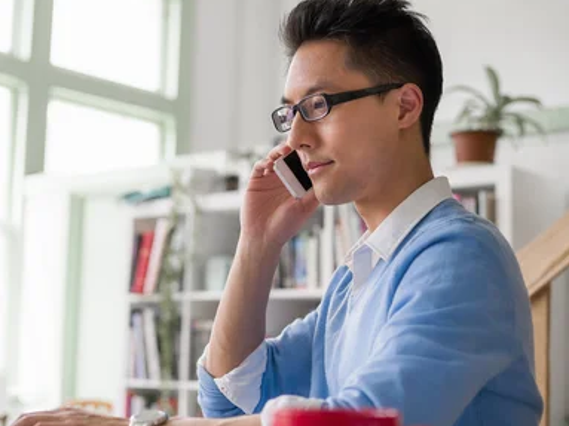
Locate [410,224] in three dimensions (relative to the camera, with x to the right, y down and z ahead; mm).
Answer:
(173, 16, 1497)

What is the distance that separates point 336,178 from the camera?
5.11 ft

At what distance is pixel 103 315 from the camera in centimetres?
612

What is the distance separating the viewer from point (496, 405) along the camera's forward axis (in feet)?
4.36

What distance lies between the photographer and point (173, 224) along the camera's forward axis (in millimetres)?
5453

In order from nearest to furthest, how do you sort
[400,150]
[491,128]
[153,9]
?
[400,150] → [491,128] → [153,9]

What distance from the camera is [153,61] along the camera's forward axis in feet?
23.9

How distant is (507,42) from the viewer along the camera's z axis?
257 inches

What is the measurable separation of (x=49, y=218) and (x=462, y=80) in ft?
8.65

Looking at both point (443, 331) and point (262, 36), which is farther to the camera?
point (262, 36)

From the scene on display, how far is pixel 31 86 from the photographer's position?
6384 mm

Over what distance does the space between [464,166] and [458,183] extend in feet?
0.24

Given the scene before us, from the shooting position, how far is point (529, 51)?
6.40 meters

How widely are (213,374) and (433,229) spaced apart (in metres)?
0.51

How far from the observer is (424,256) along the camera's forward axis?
1.33 meters

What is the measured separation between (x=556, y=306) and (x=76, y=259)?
2.78 metres

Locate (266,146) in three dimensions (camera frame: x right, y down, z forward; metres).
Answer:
(-0.09, -0.34, 5.45)

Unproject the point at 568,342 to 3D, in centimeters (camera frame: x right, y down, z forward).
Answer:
(129, 59, 500)

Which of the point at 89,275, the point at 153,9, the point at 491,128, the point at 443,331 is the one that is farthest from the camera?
the point at 153,9

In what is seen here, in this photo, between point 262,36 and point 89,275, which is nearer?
point 89,275

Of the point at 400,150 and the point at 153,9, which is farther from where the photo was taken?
the point at 153,9

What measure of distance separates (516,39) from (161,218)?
2.42m

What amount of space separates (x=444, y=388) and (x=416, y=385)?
4cm
